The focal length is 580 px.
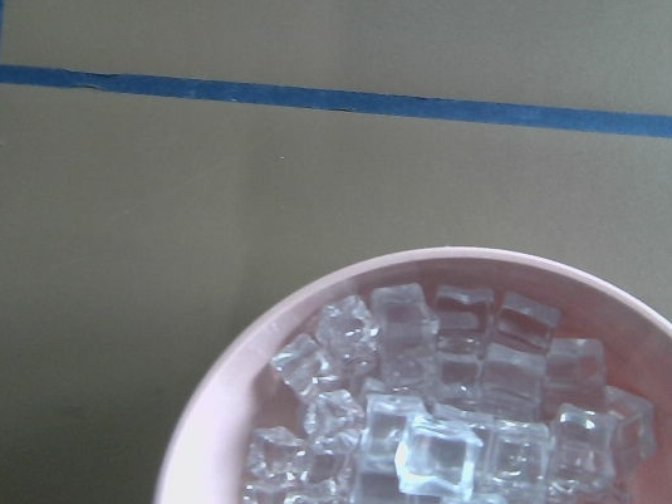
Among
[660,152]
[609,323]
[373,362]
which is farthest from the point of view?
[660,152]

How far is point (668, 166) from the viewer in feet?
0.871

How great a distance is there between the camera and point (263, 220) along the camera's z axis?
29.5 centimetres

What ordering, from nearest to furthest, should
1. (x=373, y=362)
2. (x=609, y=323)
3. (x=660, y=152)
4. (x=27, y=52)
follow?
(x=609, y=323) → (x=373, y=362) → (x=660, y=152) → (x=27, y=52)

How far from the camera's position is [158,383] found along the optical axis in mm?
305

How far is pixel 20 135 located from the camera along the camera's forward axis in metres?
0.312

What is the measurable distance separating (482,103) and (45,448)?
0.287 metres

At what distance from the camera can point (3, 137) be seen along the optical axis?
1.029ft

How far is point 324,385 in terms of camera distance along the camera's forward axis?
0.238 metres

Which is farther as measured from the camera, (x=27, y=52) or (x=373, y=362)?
(x=27, y=52)

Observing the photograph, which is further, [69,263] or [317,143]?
[69,263]

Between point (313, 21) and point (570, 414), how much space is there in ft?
0.704

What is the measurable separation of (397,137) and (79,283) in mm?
182

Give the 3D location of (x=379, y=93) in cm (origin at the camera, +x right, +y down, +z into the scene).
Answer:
(2.2, -7.8, 28.4)

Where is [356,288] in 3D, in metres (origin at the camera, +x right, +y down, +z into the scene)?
(0.007, 0.013, 0.215)

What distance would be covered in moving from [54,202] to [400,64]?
194mm

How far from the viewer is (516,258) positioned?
7.17 inches

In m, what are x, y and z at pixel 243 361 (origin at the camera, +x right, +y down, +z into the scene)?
(-0.033, 0.039, 0.208)

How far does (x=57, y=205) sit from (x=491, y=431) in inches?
9.57

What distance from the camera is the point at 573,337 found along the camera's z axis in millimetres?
230

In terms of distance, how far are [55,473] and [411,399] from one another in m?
0.203

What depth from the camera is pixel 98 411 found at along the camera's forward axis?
0.310m
